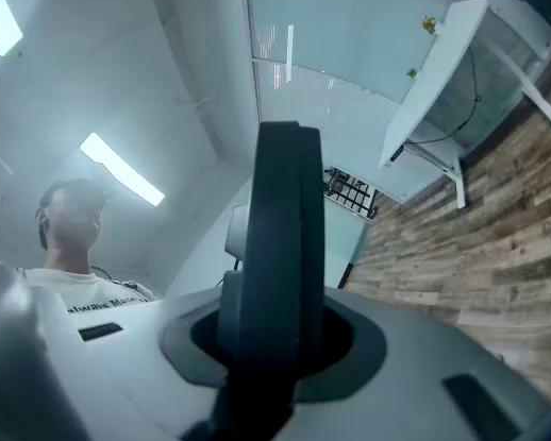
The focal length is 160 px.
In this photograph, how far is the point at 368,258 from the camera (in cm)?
203.7

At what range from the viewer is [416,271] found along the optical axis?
3.471 ft

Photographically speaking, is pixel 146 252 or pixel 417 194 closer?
pixel 417 194

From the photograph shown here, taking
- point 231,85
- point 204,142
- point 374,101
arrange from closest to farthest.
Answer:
point 374,101 → point 231,85 → point 204,142

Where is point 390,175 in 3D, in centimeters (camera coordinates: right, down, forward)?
(128.0, -47.1, 151.0)

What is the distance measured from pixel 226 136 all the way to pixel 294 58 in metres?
1.859

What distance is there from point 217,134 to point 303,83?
1.937 m

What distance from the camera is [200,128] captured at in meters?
2.190

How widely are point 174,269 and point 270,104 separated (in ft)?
9.694

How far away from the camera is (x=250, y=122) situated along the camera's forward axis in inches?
78.26

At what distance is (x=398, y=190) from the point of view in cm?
160.9

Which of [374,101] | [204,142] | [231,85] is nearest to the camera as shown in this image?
[374,101]

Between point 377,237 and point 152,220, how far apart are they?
350.0 centimetres

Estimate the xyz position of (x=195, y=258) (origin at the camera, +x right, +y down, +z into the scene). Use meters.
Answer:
(-1.358, 0.668, 2.556)

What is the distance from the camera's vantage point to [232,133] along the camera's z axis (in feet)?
7.823

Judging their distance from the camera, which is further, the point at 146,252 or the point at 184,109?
the point at 146,252

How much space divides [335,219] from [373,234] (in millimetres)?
645

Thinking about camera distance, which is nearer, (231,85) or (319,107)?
(319,107)

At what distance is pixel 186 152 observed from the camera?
88.13 inches

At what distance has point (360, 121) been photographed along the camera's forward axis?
1.229 metres

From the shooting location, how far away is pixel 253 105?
5.521 feet

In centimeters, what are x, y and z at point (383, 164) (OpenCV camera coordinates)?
(71.9, -36.2, 90.8)

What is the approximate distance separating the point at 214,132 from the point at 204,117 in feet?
1.170
